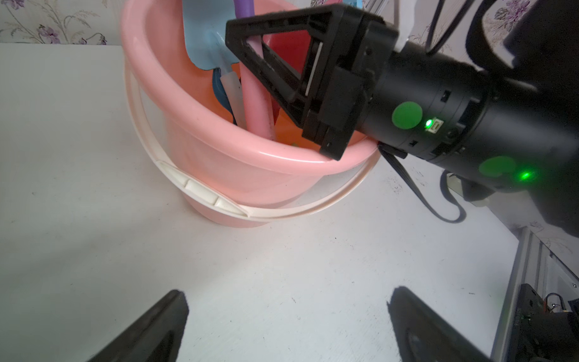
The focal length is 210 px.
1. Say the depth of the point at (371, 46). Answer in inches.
approximately 4.0 in
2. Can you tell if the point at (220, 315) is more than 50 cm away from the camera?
no
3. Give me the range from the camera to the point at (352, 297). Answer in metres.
approximately 0.287 m
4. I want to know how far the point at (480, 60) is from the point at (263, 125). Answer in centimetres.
approximately 14.1 cm
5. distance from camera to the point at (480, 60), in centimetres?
approximately 11.9 cm
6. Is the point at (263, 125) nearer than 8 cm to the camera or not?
no
